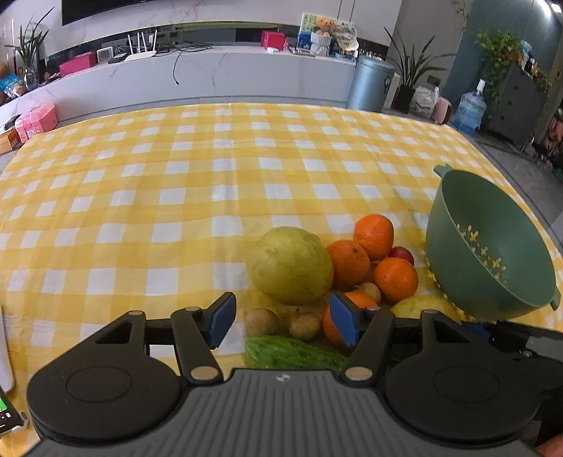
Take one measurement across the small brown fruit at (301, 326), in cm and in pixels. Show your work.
Actual size ≈ 2.3 cm
Edge pixels: (289, 326), (320, 326)
Size in the image = 320 - 289 = 31 px
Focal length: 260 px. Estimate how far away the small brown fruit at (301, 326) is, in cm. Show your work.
Distance = focal length · actual size / size in the image = 260 · 2.3 / 31 = 19.3 cm
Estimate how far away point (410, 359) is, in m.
0.06
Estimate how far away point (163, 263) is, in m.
0.23
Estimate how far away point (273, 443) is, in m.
0.04
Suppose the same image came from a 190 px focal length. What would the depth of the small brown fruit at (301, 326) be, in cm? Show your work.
Distance = focal length · actual size / size in the image = 190 · 2.3 / 31 = 14.1 cm
